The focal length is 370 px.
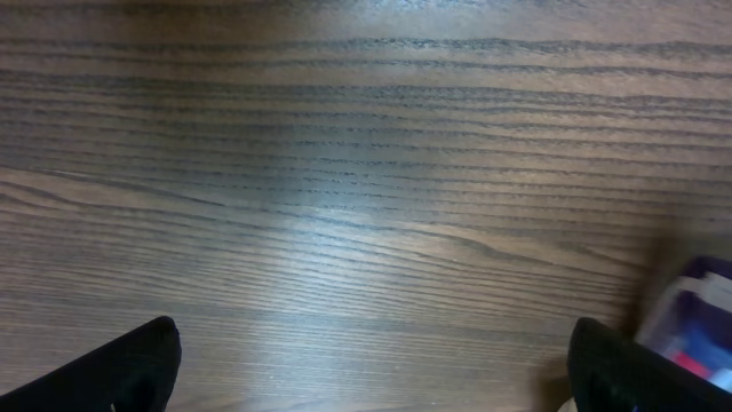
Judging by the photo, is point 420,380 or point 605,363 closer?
point 605,363

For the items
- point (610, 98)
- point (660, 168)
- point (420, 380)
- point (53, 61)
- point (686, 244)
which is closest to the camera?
point (53, 61)

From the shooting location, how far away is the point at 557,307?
226mm

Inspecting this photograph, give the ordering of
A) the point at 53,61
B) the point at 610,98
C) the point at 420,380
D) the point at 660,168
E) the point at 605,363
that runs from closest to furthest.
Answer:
1. the point at 605,363
2. the point at 53,61
3. the point at 610,98
4. the point at 660,168
5. the point at 420,380

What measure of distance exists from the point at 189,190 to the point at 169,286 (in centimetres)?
6.2

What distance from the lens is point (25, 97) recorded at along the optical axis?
0.133 m

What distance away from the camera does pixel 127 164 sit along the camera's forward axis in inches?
5.94

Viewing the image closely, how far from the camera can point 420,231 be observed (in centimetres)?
18.3

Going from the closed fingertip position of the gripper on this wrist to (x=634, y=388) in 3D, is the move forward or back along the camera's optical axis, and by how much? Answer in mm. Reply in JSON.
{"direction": "back", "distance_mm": 29}

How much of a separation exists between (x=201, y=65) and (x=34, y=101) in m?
0.063

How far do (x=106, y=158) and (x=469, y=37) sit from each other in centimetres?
14.9

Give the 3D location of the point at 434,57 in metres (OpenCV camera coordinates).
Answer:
(0.025, -0.055, 0.137)

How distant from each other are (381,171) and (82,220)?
5.30 inches

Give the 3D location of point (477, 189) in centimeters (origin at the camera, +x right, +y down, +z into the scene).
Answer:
(5.1, -0.8, 17.2)

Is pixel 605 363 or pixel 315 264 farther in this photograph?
pixel 315 264

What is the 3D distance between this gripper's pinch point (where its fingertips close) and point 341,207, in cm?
8.4

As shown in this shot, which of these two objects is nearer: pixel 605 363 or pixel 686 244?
pixel 605 363

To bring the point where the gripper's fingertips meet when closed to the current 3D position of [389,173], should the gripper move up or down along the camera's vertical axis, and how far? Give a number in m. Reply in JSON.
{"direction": "up", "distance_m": 0.048}

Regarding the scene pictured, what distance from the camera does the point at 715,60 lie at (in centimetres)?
14.6

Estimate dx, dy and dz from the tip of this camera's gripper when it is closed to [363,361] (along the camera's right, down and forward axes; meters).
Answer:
(-0.002, 0.066, 0.145)

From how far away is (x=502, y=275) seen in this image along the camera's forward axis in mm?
206

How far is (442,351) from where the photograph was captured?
24.2 cm

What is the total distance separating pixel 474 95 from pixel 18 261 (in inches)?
8.65

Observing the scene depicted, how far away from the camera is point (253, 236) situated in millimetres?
177

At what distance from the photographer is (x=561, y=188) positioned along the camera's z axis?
0.575ft

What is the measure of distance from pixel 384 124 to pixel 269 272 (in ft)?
0.318

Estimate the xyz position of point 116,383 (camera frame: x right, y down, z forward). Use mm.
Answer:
(-50, 35, 73)
